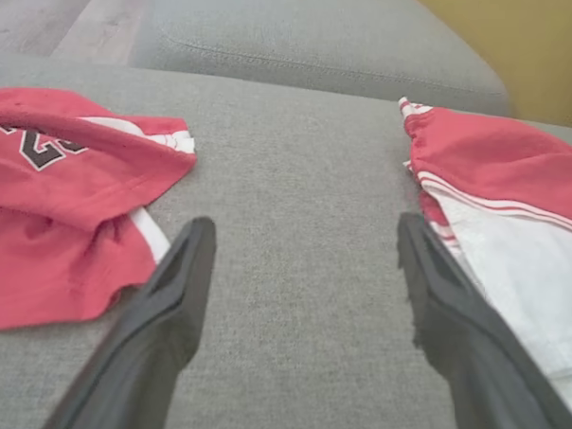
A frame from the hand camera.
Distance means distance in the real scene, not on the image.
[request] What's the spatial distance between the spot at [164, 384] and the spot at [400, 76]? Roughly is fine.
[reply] The segment joining the spot at [164, 384] and the spot at [400, 76] has a length of 61 cm.
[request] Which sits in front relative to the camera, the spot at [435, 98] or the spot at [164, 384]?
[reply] Of the spot at [435, 98] and the spot at [164, 384], the lower depth value goes to the spot at [164, 384].
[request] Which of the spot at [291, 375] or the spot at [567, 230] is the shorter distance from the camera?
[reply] Between the spot at [291, 375] and the spot at [567, 230], the one closer to the camera is the spot at [291, 375].
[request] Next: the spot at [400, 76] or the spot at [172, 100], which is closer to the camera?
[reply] Depth-wise, of the spot at [400, 76] and the spot at [172, 100], the nearer is the spot at [172, 100].
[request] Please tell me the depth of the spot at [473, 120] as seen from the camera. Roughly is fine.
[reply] Measured from the camera, the spot at [473, 120] is 32 cm away.
